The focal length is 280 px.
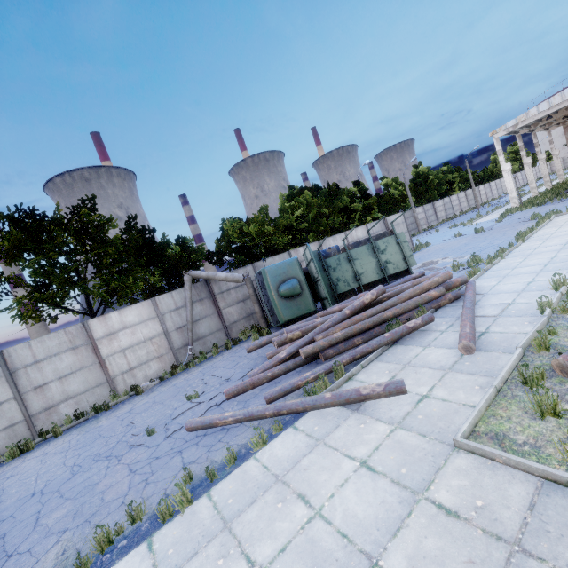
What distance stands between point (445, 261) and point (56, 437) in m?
20.6

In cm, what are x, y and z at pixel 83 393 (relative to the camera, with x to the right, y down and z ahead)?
(-858, 470, 1217)

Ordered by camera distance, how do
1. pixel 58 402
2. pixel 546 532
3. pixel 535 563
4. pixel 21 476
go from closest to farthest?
pixel 535 563 → pixel 546 532 → pixel 21 476 → pixel 58 402

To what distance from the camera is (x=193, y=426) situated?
725 centimetres

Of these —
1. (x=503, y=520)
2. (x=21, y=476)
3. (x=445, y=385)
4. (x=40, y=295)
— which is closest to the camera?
(x=503, y=520)

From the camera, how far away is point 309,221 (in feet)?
76.5

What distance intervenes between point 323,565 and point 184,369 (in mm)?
11544

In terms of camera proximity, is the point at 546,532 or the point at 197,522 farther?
the point at 197,522

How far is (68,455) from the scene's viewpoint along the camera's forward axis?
28.3 feet

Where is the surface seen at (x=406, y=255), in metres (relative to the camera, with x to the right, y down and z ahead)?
(6.72, -1.59, 15.63)

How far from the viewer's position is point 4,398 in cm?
1083

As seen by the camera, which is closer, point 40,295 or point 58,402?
point 58,402

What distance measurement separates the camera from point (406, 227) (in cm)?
2634

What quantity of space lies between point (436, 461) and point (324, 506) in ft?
5.69

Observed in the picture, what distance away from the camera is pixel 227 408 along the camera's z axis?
8.03m

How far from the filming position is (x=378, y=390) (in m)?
5.89

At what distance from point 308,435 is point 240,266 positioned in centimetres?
1781

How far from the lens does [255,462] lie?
5.41m

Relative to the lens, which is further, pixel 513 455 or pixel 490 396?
pixel 490 396

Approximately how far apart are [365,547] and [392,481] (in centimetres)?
96

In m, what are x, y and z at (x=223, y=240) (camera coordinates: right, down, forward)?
(-4.32, -3.13, 20.20)

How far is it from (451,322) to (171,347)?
482 inches

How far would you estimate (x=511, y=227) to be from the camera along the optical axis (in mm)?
20500
